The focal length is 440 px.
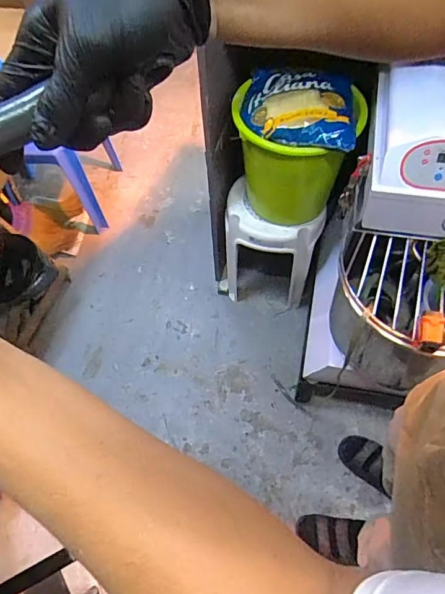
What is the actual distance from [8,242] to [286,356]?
102.2 centimetres

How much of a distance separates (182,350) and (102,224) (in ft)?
2.404

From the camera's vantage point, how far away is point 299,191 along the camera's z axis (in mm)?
1293

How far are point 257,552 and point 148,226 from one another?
5.867 feet

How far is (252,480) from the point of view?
136.7 cm

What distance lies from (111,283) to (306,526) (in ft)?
3.660

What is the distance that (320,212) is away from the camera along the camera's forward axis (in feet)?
4.417

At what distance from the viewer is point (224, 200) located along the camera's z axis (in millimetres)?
1476

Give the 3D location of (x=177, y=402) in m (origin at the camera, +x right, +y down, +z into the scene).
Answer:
(-0.154, 0.361, 1.511)

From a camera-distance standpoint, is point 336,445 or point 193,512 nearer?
point 193,512

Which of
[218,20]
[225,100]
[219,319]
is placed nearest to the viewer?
[218,20]

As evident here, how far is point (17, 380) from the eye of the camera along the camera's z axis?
0.219 metres

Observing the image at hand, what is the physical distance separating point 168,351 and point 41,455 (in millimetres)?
1411

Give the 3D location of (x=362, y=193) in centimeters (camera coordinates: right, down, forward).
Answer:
(33.3, -24.7, 104.6)

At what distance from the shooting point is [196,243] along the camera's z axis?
1850 millimetres

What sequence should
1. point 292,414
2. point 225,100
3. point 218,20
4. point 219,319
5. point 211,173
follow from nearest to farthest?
point 218,20, point 225,100, point 211,173, point 292,414, point 219,319

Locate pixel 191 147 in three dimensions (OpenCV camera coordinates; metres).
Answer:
(-0.157, -0.750, 2.215)

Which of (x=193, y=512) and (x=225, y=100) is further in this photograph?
(x=225, y=100)

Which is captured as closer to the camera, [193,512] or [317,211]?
[193,512]

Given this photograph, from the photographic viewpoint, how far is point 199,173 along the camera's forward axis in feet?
6.724

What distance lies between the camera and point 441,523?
554mm

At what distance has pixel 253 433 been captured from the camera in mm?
1446

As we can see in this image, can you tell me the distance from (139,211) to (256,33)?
1700mm
